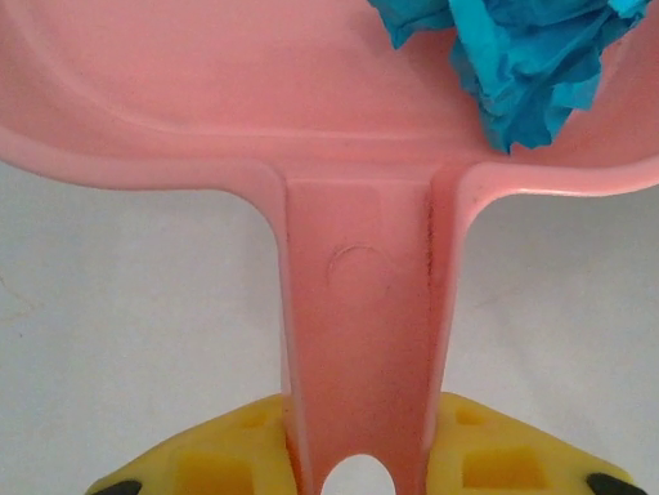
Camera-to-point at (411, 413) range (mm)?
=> 76mm
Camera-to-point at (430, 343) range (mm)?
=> 73mm
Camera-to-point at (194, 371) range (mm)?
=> 276mm
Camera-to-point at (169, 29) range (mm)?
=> 96mm
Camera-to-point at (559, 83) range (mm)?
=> 89mm
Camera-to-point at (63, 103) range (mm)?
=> 95mm
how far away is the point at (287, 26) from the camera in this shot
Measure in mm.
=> 96mm
